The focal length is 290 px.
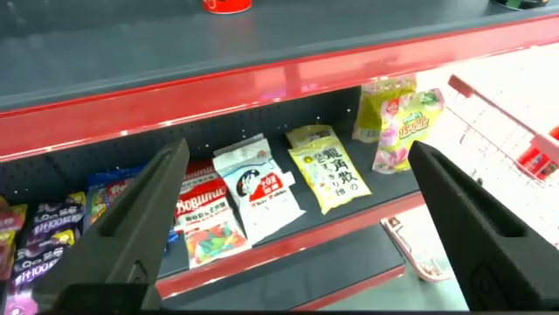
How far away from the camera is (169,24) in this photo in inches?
13.65

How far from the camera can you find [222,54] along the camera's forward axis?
28.9 centimetres

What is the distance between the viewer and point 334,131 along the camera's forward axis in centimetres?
81.6

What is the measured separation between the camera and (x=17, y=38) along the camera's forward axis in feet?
1.064

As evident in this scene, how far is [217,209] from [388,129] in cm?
40.8

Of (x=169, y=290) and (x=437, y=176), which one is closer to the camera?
(x=437, y=176)

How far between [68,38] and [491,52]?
51.8 cm

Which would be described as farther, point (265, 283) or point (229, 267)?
point (265, 283)

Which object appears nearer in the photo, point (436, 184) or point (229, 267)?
point (436, 184)

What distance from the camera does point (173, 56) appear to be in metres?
0.290

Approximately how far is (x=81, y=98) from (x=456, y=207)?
28.6cm

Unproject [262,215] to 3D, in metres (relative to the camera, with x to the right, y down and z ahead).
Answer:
(-0.030, 0.111, 0.617)

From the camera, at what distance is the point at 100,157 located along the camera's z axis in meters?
0.649

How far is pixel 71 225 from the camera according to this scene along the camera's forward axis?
60.6cm

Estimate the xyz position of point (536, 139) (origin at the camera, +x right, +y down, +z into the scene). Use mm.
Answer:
(499, -48, 541)

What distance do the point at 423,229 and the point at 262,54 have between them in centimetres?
119.6

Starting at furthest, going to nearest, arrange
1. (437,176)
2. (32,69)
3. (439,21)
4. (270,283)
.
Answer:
(270,283), (439,21), (32,69), (437,176)

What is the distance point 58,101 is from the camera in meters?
0.245

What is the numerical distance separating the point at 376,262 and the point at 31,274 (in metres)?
0.923

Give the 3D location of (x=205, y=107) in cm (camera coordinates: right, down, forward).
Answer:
(-6.9, -5.6, 27.9)

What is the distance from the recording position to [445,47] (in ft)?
1.114

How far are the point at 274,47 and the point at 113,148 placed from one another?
0.513 m

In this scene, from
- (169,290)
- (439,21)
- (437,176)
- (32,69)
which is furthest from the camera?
(169,290)
